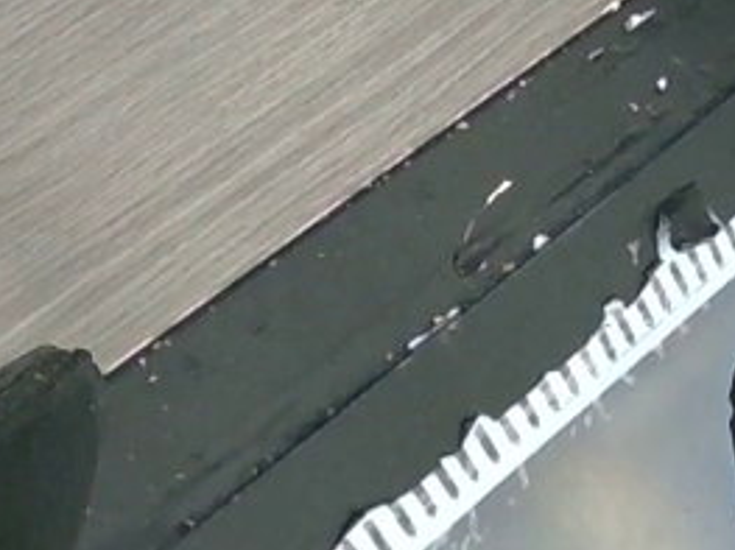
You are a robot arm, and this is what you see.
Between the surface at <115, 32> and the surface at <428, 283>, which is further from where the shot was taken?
The surface at <428, 283>, it's more distant.

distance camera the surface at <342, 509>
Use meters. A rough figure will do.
It's about 0.40 m away.

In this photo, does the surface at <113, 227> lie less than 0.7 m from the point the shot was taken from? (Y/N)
Y

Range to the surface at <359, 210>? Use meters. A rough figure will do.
0.40 m, roughly.

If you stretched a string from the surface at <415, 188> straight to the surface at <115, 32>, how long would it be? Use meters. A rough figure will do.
I get 0.12 m.

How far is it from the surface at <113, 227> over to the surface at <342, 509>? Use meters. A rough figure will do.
It comes to 0.13 m.

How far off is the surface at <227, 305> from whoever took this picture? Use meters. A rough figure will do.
I'd say 0.38 m.

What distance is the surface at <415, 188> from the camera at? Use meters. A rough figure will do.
Roughly 0.40 m from the viewpoint.

